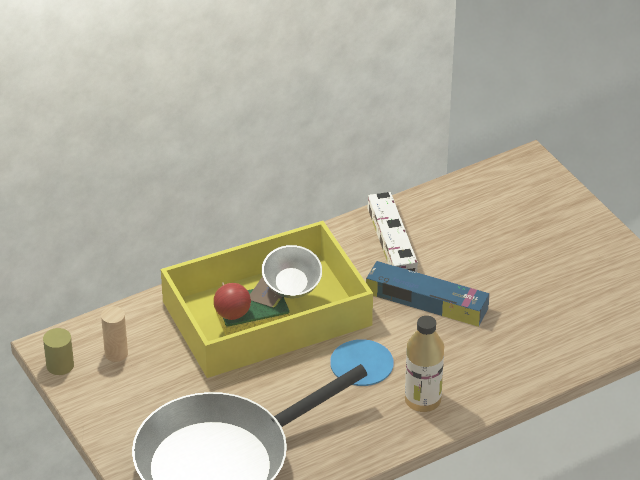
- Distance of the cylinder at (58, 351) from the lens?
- About 3.41 m.
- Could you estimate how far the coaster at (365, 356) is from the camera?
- 3.48 m from the camera.
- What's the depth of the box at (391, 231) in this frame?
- It's roughly 3.66 m from the lens.
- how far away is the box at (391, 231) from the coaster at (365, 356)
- Roughly 0.28 m.
